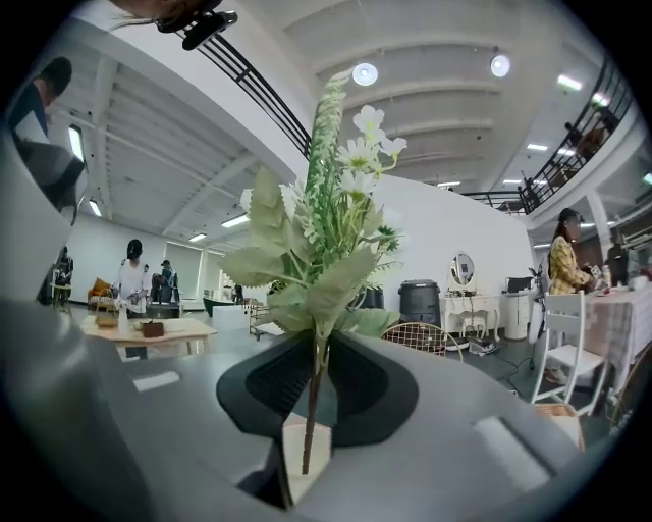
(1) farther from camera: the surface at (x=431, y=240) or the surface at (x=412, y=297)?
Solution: The surface at (x=431, y=240).
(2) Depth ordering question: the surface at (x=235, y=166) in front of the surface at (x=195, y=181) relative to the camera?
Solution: Yep.
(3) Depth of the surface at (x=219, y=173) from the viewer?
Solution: Roughly 1.87 m.
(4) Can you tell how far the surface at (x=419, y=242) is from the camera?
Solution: Roughly 2.63 m.
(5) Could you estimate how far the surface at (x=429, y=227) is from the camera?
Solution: Roughly 2.59 m.
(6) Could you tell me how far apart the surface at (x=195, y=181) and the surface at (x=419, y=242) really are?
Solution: Roughly 4.14 m.
